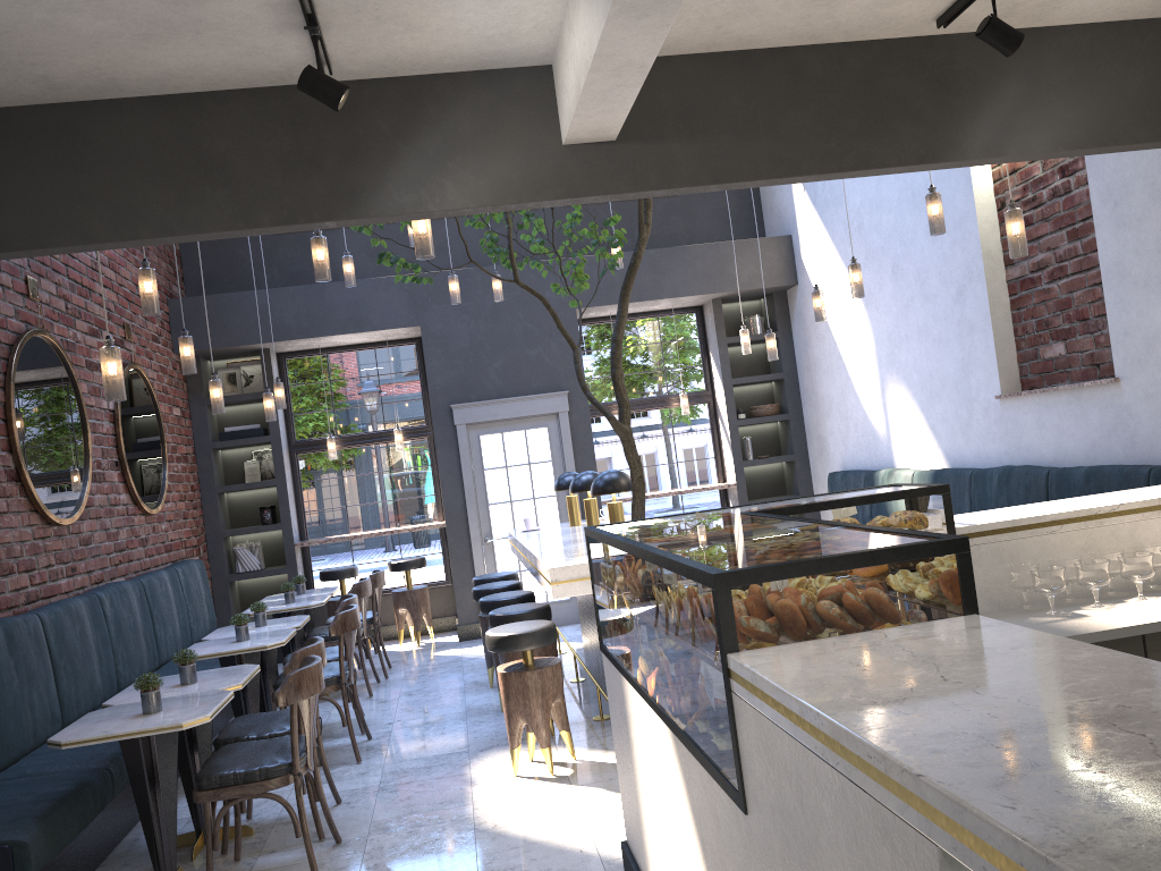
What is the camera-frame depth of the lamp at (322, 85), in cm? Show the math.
Edges: (300, 73), (347, 100)
Real size across the view ~ 16.6 cm
Size in the image = sqrt((347 - 300)**2 + (100 - 73)**2) = 54 px
Focal length ~ 1010 px
Distance from the camera = focal length * real size / size in the image = 1010 * 16.6 / 54 = 310.5 cm
